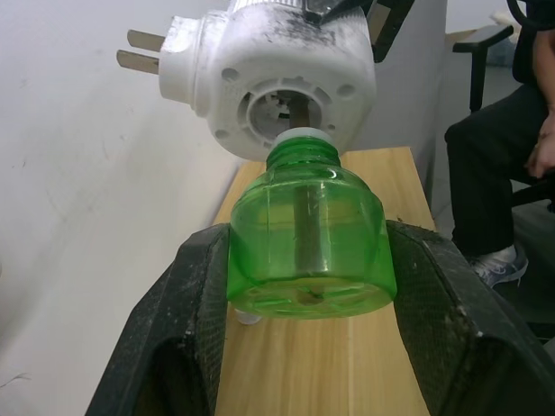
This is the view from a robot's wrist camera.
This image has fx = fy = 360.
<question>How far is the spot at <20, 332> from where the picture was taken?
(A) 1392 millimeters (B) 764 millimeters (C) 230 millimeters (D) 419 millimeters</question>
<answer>C</answer>
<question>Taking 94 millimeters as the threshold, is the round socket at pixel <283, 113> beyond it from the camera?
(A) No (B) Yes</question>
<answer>B</answer>
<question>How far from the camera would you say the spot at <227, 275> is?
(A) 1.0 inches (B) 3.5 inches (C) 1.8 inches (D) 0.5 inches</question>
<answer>B</answer>
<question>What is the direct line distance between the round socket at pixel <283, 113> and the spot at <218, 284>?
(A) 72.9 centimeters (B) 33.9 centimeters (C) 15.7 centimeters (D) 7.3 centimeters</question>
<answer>D</answer>
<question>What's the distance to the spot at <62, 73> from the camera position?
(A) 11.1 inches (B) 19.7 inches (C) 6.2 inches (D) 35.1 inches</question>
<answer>A</answer>
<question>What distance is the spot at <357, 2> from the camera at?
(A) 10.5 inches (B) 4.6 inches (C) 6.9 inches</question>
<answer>B</answer>
